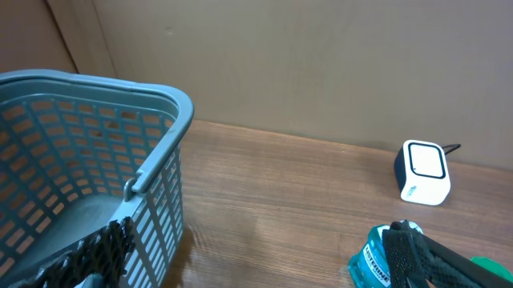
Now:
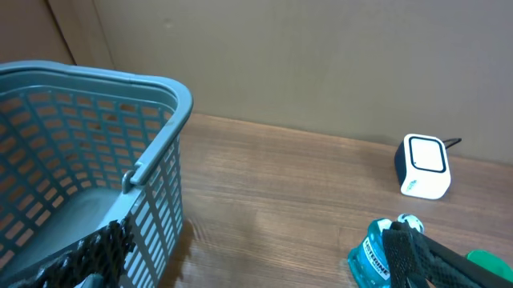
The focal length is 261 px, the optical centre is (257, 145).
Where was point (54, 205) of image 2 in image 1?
[55, 212]
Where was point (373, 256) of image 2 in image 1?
[373, 263]
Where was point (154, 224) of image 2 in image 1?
[155, 231]
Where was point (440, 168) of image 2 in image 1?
[440, 174]
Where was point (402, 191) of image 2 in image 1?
[402, 197]
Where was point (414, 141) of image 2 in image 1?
[413, 147]
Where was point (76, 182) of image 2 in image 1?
[77, 188]
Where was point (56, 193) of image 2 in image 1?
[57, 199]
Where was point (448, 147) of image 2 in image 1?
[447, 153]
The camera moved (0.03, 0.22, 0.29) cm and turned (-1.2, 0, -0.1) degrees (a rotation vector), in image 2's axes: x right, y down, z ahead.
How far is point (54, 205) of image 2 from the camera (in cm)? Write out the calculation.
Same point in image 1: (55, 212)
Lens distortion: small
With the camera's turn undone = (55, 212) rotated by (1.2, 0, 0.1) degrees = (56, 206)
Shift in x = 56 − 54 = 2 px, too small to triangulate
Depth ≈ 47.7 cm
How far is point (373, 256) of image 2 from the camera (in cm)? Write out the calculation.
Same point in image 1: (373, 263)
Lens distortion: small
With the camera's turn undone = (373, 263) rotated by (1.2, 0, 0.1) degrees = (372, 257)
Shift in x = 372 − 373 = -1 px, too small to triangulate
Depth ≈ 37.5 cm
